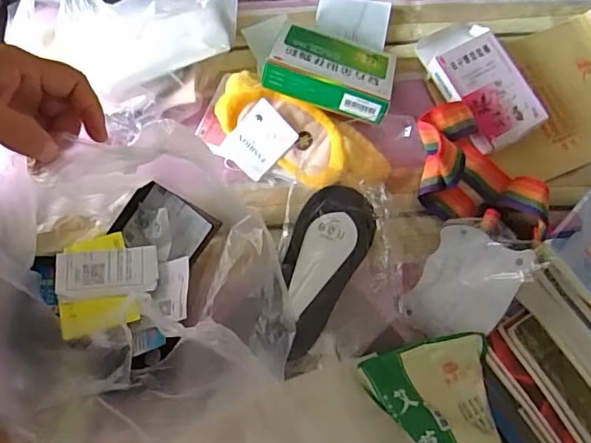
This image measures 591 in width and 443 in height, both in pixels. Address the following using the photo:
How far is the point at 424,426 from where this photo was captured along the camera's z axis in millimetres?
480

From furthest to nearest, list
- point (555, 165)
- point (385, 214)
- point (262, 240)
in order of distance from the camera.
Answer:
1. point (555, 165)
2. point (385, 214)
3. point (262, 240)

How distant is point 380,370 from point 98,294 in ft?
0.989

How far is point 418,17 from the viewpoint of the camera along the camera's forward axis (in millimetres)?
684

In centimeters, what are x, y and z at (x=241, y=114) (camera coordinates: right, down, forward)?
(-6.5, -13.0, 60.6)

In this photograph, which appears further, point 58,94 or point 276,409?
point 276,409

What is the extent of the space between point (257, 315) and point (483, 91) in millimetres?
396

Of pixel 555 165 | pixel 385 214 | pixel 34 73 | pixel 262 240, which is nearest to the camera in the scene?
pixel 34 73

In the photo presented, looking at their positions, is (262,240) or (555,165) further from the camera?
(555,165)

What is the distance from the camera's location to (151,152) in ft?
1.194

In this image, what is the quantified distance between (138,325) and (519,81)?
0.546 metres

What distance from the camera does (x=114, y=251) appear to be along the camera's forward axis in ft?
1.782

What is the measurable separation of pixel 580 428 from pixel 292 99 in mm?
459

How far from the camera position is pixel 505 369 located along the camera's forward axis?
50.9 cm

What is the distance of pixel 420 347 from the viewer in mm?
524

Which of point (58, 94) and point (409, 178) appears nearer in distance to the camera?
point (58, 94)

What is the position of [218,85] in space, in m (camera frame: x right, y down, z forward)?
(-0.102, -0.180, 0.662)

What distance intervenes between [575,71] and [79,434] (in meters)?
0.723

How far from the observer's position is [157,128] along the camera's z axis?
39.4cm

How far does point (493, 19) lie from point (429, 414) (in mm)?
524

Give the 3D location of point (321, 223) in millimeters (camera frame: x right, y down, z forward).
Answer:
(30, 2, 568)

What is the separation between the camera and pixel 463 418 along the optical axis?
19.81 inches

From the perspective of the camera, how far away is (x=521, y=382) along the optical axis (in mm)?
501
